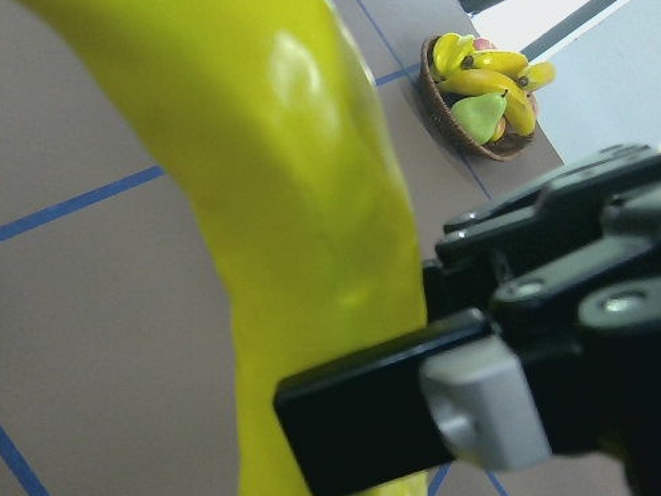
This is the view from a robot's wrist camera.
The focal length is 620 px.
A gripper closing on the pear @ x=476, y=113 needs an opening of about 7cm.
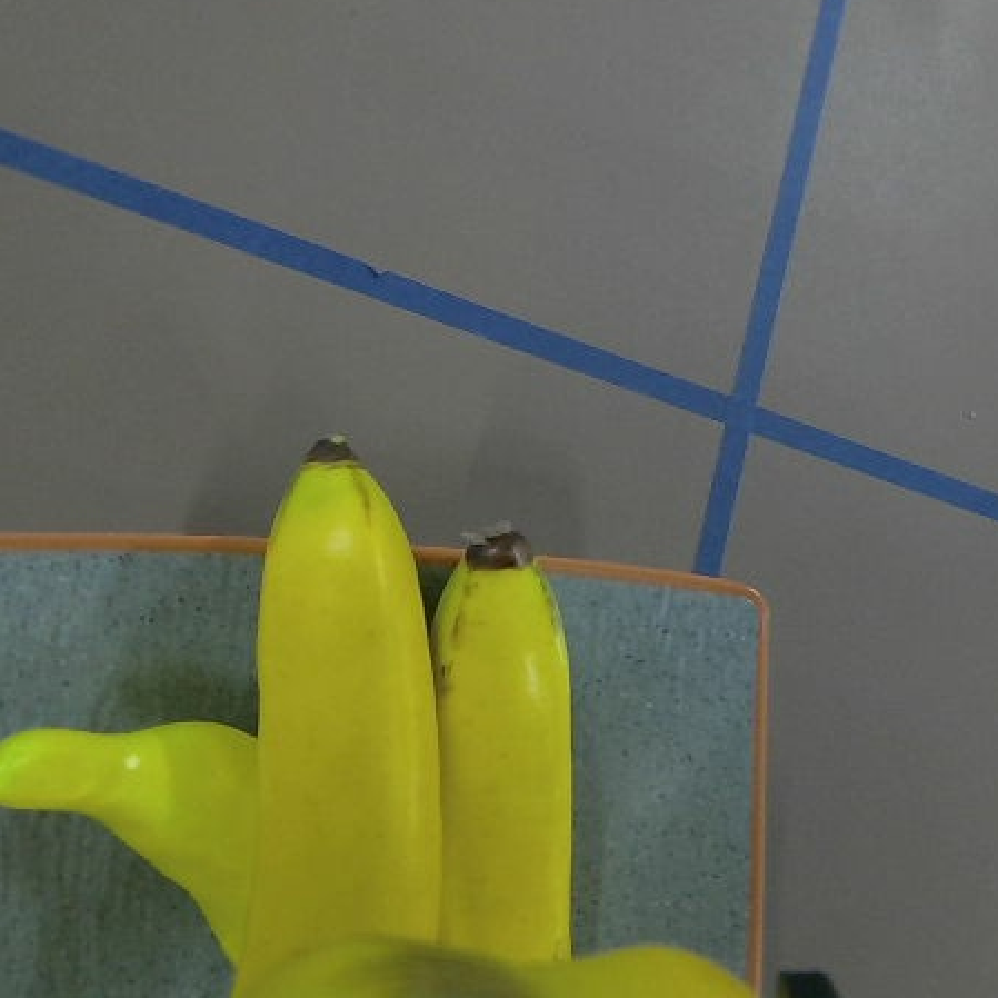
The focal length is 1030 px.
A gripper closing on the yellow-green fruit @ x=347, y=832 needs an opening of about 4cm.
